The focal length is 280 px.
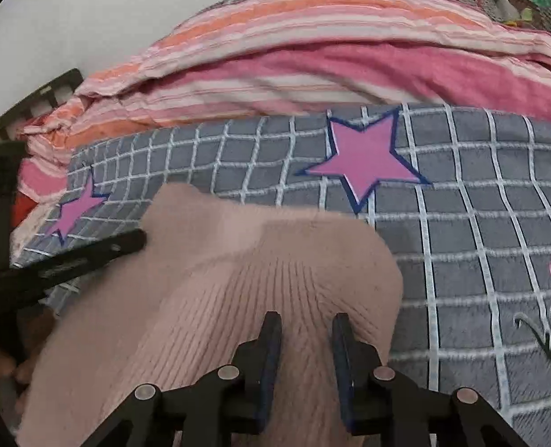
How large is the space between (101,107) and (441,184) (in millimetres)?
587

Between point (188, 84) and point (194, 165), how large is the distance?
0.124 metres

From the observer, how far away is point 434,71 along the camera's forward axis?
0.211 meters

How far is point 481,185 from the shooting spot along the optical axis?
0.196 metres

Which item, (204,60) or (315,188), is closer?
(315,188)

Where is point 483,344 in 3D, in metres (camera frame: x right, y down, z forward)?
(0.116, 0.066, 0.111)

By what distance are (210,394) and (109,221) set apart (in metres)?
0.348

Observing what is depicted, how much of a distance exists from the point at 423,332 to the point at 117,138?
49.7cm

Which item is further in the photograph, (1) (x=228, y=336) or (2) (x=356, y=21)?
(2) (x=356, y=21)

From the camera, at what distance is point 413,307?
0.480 ft

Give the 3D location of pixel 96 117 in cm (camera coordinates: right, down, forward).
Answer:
(-37.1, -22.5, 45.1)

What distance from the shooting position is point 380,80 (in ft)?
0.796

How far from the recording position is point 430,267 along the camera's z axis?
163 mm

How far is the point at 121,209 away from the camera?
1.155ft

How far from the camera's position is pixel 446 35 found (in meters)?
0.194

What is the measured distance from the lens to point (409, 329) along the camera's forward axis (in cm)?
13.7

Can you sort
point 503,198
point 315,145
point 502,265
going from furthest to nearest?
point 315,145 > point 503,198 > point 502,265

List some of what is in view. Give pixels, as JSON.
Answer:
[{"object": "garment", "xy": [230, 287]}]
